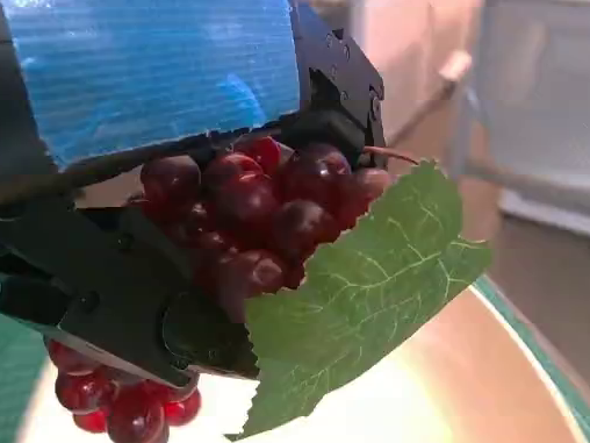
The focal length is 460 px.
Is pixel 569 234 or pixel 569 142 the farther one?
pixel 569 234

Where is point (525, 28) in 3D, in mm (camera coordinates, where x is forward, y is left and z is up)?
(887, -462, 386)

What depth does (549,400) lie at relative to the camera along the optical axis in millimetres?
208

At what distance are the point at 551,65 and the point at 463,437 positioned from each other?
890mm

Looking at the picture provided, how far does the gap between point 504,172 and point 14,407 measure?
1.063m

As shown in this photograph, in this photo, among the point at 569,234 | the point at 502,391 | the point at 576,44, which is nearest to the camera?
the point at 502,391

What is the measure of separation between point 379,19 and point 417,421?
1.384 m

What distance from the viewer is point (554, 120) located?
939 mm

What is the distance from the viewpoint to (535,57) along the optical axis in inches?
35.50

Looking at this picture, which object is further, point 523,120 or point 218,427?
point 523,120

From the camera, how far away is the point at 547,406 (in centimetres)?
20.8

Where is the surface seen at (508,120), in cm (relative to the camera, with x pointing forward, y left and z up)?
(100.3, -47.9, 22.7)

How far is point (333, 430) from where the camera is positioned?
9.94 inches

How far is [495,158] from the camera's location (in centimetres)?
106.7

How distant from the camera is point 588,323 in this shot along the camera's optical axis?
4.021 feet

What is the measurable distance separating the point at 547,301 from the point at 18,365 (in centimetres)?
136.3

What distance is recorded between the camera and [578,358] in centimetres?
113.5
